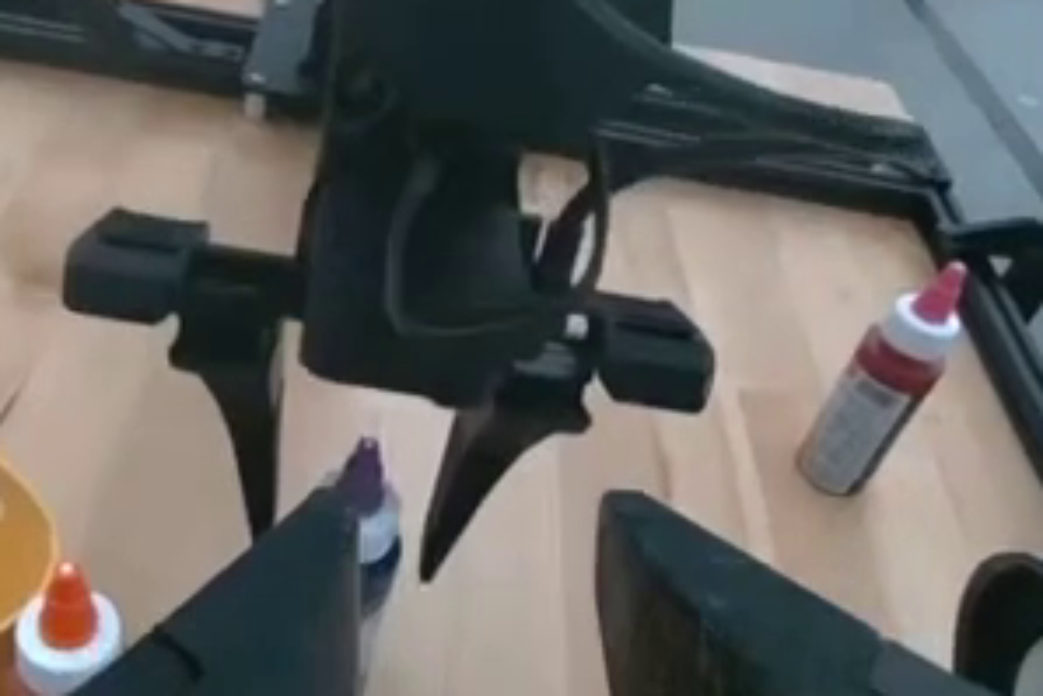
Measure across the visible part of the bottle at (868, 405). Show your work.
True size: about 11.7 cm
Opposite edges: (813, 485), (964, 266)
Apparent size = sqrt((964 - 813)^2 + (485 - 266)^2) = 266 px
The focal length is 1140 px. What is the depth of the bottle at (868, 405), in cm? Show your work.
Depth = focal length * true size / apparent size = 1140 * 11.7 / 266 = 50.1 cm
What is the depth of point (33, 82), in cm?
67.7
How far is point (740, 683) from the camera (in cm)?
7.2
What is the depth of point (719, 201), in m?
0.694
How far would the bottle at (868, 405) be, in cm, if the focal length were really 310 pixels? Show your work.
Depth = focal length * true size / apparent size = 310 * 11.7 / 266 = 13.6 cm
